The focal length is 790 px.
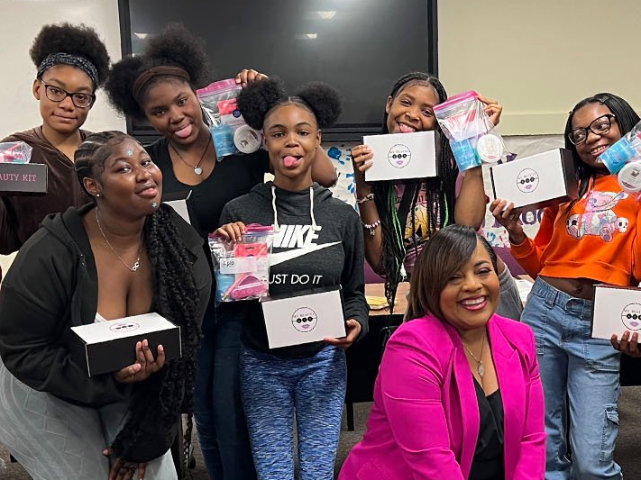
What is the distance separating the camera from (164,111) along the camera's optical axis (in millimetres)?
2628

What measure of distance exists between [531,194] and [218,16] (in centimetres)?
345

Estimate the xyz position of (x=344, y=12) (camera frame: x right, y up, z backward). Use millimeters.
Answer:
(168, 1510, -5245)

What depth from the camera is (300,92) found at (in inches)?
103

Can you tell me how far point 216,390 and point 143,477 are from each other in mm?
382

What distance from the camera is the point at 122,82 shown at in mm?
2803

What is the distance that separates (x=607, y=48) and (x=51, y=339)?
4.45 meters

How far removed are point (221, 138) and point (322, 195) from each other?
40 cm

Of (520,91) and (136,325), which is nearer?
(136,325)

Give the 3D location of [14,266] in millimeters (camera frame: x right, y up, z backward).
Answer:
(-762, -67, -2104)

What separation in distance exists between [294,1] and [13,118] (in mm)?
2007

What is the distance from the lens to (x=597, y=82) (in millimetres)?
5348

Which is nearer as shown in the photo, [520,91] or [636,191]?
[636,191]

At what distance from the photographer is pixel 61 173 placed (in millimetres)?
2631

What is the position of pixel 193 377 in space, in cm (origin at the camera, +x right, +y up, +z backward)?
(-35, -39, -228)

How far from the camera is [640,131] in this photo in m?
2.19

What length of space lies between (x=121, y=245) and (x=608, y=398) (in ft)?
4.85

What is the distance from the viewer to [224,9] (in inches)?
206

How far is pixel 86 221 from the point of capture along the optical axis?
7.10 feet

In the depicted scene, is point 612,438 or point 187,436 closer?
point 612,438

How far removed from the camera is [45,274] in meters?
2.06

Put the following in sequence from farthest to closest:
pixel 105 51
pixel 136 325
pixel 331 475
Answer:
pixel 105 51, pixel 331 475, pixel 136 325

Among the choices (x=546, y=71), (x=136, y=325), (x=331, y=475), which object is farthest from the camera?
(x=546, y=71)
